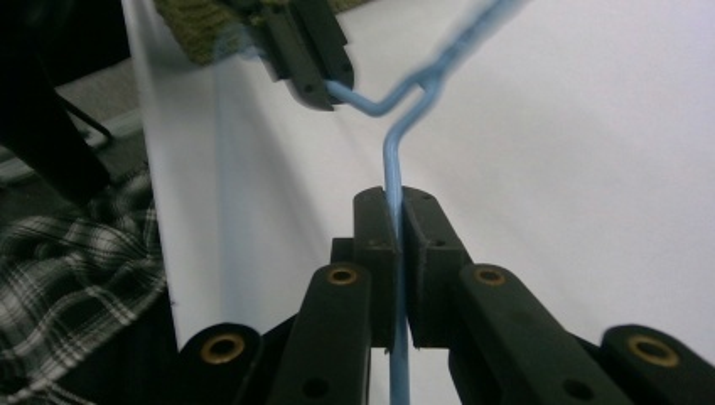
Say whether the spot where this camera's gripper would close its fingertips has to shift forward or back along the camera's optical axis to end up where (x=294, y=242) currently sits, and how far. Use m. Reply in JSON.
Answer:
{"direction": "forward", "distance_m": 0.125}

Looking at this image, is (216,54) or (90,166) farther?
(90,166)

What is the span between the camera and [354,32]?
322 mm

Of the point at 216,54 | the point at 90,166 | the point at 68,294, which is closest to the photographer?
the point at 68,294

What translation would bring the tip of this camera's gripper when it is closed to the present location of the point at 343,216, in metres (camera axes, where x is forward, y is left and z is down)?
(0.130, 0.017, 0.001)

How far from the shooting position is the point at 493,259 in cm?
21.7

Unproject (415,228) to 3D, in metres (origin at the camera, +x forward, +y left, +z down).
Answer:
(0.087, -0.014, 0.006)

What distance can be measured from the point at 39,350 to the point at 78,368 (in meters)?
0.032

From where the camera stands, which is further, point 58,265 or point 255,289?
point 58,265

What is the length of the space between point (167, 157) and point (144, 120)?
50 millimetres

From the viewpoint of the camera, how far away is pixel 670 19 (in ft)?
0.943

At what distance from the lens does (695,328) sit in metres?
0.188

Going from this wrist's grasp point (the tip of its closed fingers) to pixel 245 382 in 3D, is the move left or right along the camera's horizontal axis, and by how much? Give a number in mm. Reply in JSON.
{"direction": "left", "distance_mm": 25}

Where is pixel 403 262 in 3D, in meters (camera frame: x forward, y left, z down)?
(0.091, -0.012, 0.015)

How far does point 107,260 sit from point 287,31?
0.271 m

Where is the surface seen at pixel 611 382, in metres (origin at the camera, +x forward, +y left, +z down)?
(0.049, -0.034, 0.024)

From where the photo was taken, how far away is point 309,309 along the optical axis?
2.53 inches

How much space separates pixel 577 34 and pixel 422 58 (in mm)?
125

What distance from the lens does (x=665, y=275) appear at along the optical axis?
0.661 feet

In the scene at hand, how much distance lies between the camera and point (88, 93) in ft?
4.385

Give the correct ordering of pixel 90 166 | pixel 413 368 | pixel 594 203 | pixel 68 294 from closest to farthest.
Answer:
pixel 413 368 < pixel 594 203 < pixel 68 294 < pixel 90 166

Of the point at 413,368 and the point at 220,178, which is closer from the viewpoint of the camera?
the point at 413,368

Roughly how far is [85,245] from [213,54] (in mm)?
196

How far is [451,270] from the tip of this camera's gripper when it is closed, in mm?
36

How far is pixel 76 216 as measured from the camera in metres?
0.338

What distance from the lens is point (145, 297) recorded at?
10.47 inches

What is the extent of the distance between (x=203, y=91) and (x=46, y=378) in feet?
0.752
